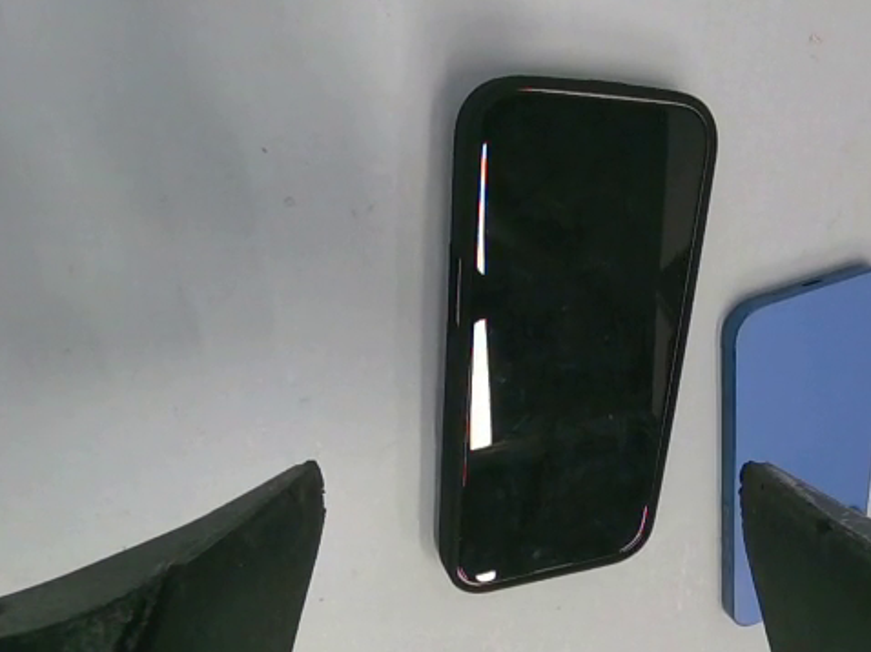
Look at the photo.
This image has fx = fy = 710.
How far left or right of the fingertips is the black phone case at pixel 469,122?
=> Should be 15 mm left.
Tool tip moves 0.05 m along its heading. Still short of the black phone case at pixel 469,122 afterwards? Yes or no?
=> yes
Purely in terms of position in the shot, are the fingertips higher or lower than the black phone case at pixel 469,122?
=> The fingertips are lower in the shot.
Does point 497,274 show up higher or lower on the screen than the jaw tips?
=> In the photo, point 497,274 appears higher than the jaw tips.
